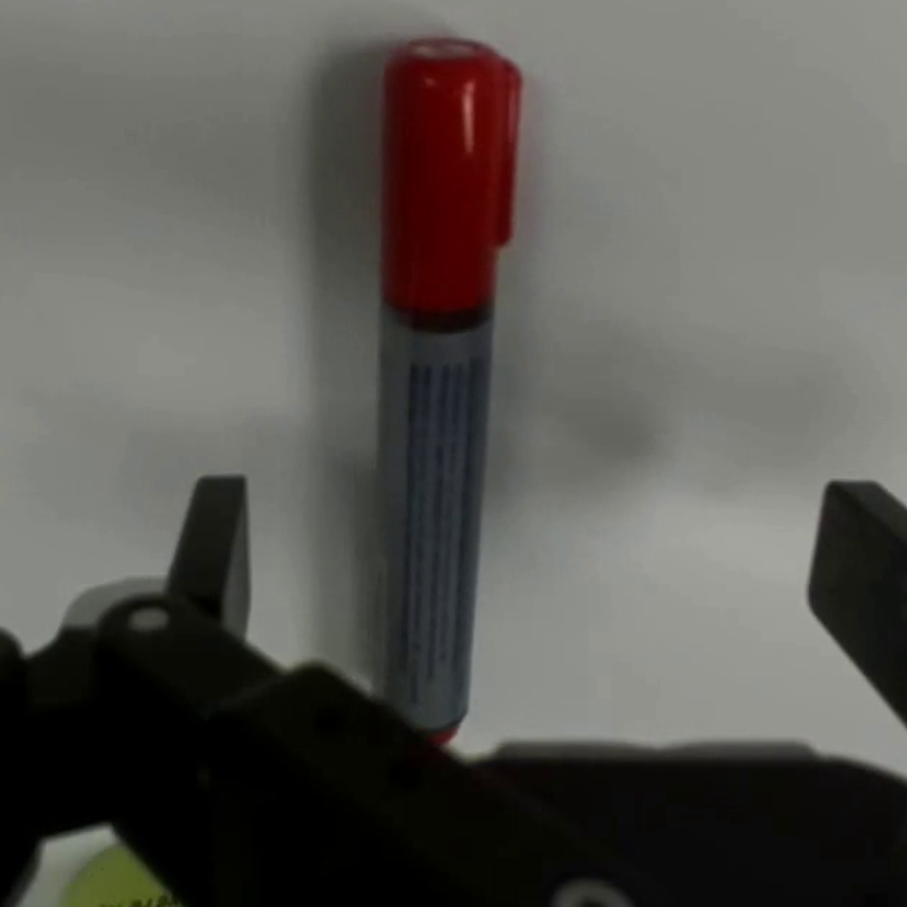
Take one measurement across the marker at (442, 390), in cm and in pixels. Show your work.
Actual span ≈ 1.8 cm
Opposite edges: (378, 388), (489, 392)
Apparent span = √((489 - 378)² + (392 - 388)²) = 111 px
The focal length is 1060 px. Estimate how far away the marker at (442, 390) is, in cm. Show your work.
Depth = focal length × actual span / apparent span = 1060 × 1.8 / 111 = 17.2 cm
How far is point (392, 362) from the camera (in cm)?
16.6
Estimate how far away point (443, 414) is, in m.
0.168
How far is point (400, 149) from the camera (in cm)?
15.1
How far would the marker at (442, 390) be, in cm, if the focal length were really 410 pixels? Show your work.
Depth = focal length × actual span / apparent span = 410 × 1.8 / 111 = 6.6 cm
